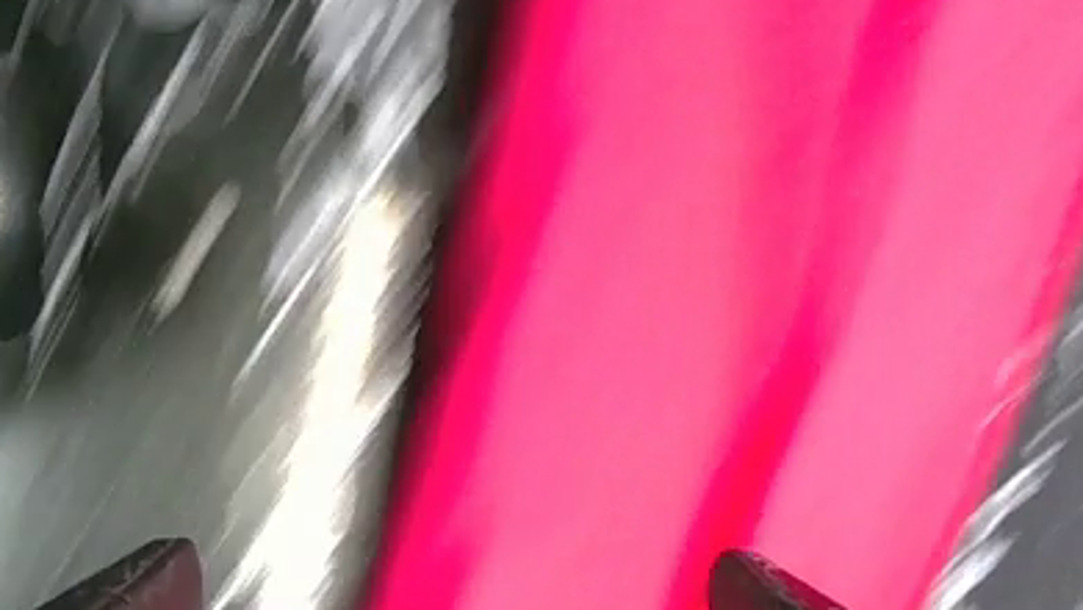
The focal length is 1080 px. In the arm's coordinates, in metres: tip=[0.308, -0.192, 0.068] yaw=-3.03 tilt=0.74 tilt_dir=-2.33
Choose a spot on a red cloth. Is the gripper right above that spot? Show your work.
Red cloth: pixel (843, 9)
Spot straight below the gripper: (272, 431)
Offset right in the image: about 0.131 m
Offset up in the image: about 0.070 m
Image right, in the arm's axes = (cos(yaw), sin(yaw)) = (cos(-3.03), sin(-3.03)) = (-0.994, -0.111)
Image up, in the arm's axes = (-sin(yaw), cos(yaw)) = (0.111, -0.994)
Move = offset right * image right + offset up * image up = 0.131 * (-0.994, -0.111) + 0.070 * (0.111, -0.994) = (-0.122, -0.084) m
Target = tip + move = (0.308, -0.192) + (-0.122, -0.084) = (0.186, -0.276) m
Distance to move = sqrt((-0.122)^2 + (-0.084)^2) = 0.148 m
Lined up (within 0.02 m)? 0.148 >= 0.02, so no
